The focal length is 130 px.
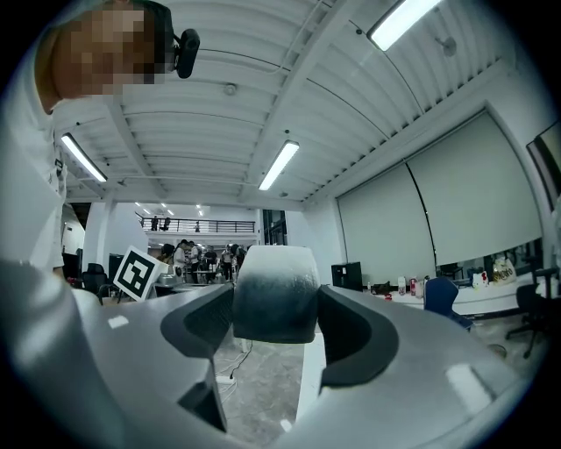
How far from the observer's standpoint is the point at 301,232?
4381mm

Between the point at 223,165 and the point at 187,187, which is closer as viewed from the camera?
the point at 223,165

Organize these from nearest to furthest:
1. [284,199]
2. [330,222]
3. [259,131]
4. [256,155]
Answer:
[259,131]
[256,155]
[330,222]
[284,199]

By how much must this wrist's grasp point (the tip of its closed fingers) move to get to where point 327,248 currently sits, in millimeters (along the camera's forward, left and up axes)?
(3154, -1276, -615)

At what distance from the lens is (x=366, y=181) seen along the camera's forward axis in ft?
8.060

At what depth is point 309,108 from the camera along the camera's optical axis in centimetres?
130.7

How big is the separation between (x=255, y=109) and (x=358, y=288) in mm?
3185

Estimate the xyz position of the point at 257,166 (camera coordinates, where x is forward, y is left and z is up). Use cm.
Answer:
(216.1, 35.6, 97.1)

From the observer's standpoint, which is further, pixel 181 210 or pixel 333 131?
pixel 181 210

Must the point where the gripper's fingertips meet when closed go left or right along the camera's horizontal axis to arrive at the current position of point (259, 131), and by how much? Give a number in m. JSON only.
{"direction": "left", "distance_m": 0.244}

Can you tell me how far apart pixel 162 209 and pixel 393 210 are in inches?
365.04

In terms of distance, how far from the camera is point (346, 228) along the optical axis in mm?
2958

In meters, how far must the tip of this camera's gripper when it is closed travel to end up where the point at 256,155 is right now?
2.118

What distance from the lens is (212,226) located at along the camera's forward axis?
6.391m

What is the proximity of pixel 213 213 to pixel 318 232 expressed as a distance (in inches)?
195.25

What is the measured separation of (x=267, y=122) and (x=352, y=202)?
8.072ft

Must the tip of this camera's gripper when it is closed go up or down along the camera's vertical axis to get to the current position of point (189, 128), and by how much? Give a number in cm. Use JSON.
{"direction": "up", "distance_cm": 130.9}

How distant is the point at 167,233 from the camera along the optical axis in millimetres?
6383

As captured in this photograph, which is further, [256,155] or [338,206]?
[338,206]

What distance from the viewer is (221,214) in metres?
6.168

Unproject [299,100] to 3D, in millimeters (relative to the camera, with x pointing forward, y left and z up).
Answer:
(1204, -247, 1416)

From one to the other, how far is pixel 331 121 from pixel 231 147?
151.5 cm

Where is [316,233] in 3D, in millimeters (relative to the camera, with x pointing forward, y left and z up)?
(3709, -1087, -317)

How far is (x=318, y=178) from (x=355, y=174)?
82.9cm

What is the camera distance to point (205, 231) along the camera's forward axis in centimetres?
624.7

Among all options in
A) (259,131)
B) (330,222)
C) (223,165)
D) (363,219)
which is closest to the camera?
(259,131)

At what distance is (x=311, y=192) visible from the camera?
3.622 metres
